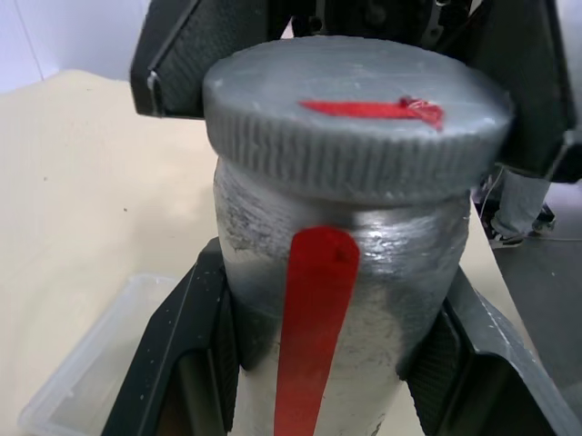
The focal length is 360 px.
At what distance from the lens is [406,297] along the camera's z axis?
0.06 m

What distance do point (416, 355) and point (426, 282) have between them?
22 millimetres

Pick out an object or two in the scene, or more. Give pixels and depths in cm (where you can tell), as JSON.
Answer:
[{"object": "jar", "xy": [332, 300], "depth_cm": 5.6}, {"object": "box", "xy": [86, 362]}, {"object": "lid", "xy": [360, 122]}]

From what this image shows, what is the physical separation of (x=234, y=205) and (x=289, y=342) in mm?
26

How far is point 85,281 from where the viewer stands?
27.9cm

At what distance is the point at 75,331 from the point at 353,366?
24.1 cm

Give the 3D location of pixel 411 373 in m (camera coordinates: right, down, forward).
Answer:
(0.025, 0.033, 0.075)

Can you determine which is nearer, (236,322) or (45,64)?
(236,322)

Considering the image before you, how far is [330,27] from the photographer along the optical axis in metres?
0.11

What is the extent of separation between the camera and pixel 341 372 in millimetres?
65

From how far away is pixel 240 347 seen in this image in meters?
0.07

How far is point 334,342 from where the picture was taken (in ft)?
0.20

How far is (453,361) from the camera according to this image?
0.06 metres

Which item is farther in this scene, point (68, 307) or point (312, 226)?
point (68, 307)

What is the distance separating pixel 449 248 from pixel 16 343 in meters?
0.28

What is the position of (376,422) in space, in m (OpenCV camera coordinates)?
(0.020, 0.048, 0.083)

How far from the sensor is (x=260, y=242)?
0.185 ft
